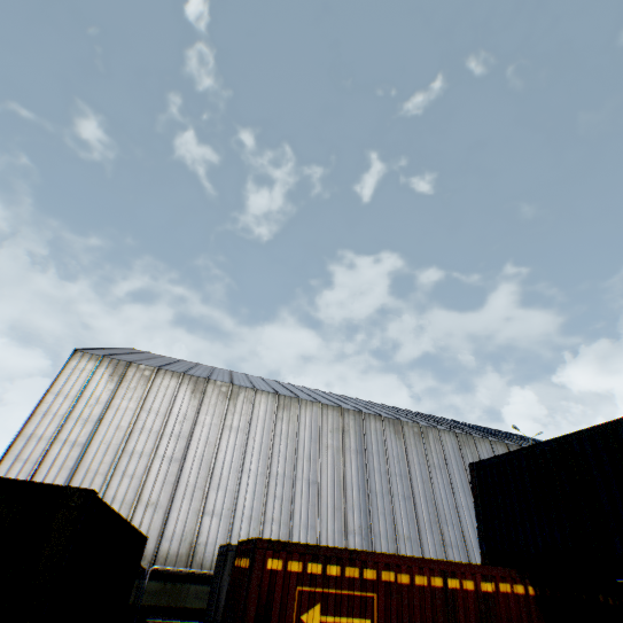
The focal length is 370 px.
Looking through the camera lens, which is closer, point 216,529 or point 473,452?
point 216,529

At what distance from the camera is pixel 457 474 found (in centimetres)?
2298

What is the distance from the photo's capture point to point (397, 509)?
65.8 feet

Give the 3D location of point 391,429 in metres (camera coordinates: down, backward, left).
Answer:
(7.94, -23.85, -5.32)

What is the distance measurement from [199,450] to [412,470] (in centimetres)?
1268

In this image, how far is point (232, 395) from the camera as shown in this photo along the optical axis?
21922mm

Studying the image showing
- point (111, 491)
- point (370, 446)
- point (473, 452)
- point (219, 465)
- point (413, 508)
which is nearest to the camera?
point (111, 491)

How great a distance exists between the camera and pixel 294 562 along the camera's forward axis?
7.88m

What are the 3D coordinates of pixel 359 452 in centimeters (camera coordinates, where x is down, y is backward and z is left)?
(865, -2188, -293)

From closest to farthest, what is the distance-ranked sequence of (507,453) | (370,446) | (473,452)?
(507,453), (370,446), (473,452)

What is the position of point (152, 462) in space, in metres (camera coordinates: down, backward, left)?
(7.43, -17.91, 7.69)

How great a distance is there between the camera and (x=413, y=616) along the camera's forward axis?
8.00 meters

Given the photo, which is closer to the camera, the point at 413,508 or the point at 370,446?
the point at 413,508

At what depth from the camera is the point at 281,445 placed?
20.6 meters

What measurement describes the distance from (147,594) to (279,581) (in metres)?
10.6

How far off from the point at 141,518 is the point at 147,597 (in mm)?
2943

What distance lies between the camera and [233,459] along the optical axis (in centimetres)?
1924

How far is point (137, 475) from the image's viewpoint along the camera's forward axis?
17.3m

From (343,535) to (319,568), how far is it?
1184cm

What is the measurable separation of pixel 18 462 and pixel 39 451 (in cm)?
78

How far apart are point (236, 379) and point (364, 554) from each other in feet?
63.9

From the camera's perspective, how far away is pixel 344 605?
7730 millimetres
